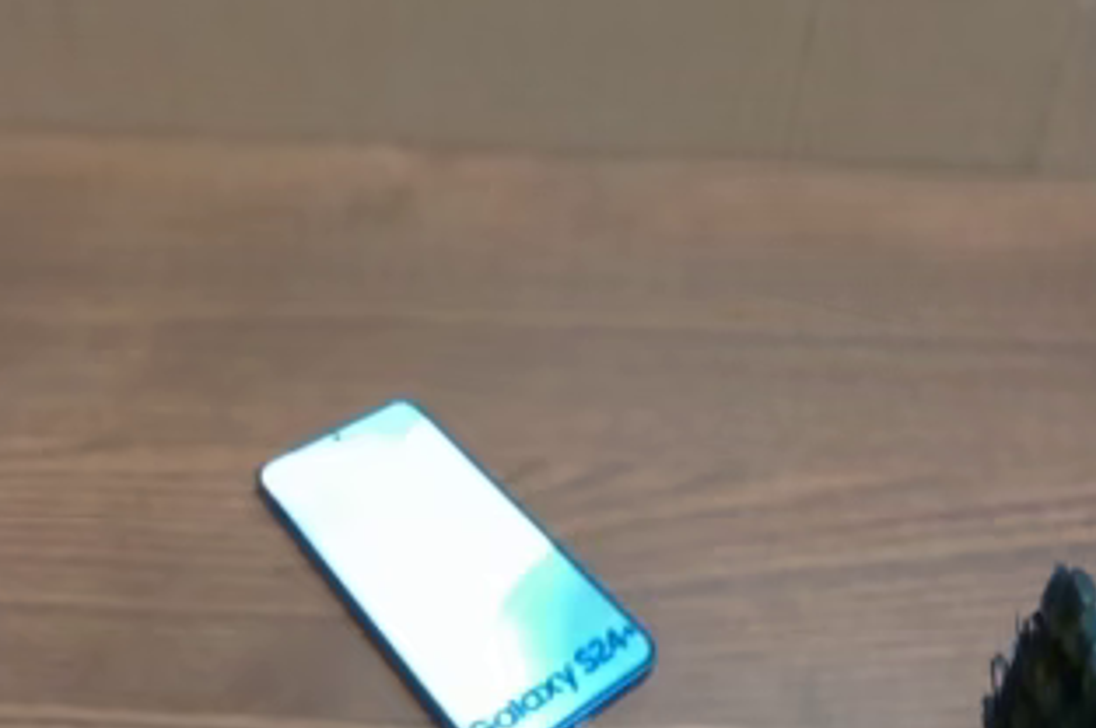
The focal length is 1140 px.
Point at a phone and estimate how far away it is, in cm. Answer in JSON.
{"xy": [516, 649], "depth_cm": 38.6}
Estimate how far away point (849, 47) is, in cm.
64.1
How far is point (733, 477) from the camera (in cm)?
46.5
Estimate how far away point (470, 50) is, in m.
0.648
